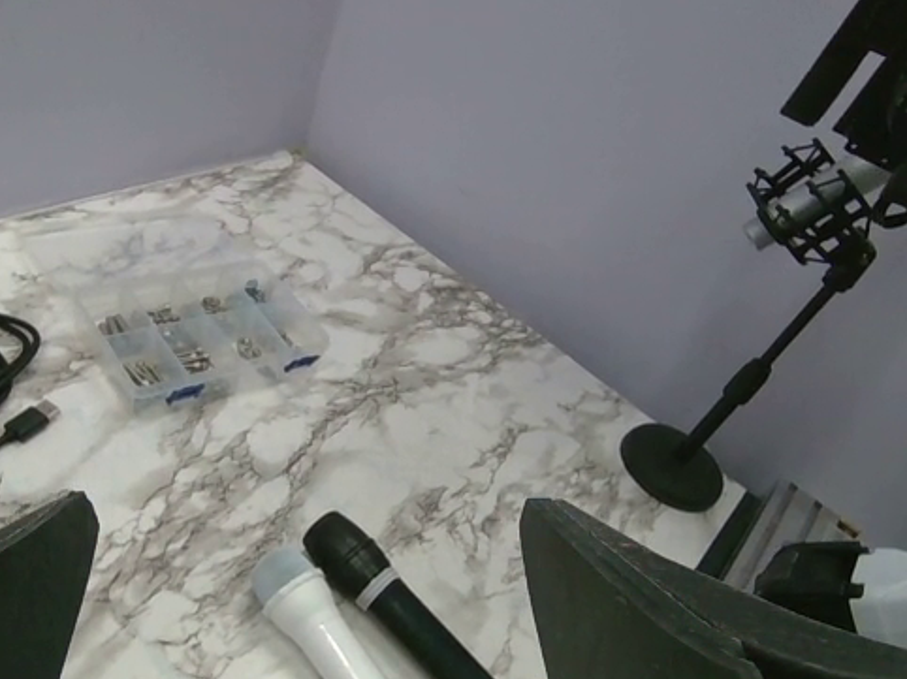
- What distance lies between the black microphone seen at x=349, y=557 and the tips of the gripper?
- About 0.385 meters straight-line.
